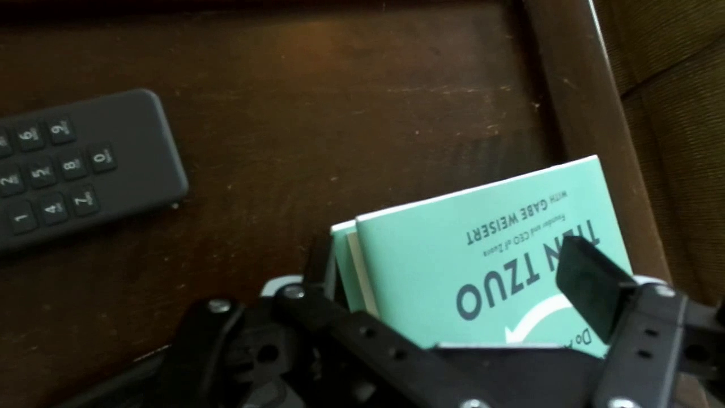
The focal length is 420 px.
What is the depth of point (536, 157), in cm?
25.1
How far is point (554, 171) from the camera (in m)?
0.206
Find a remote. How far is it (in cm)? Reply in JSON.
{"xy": [136, 148], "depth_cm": 15.4}
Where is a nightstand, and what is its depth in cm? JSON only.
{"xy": [339, 113], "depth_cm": 21.1}
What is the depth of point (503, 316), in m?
0.176
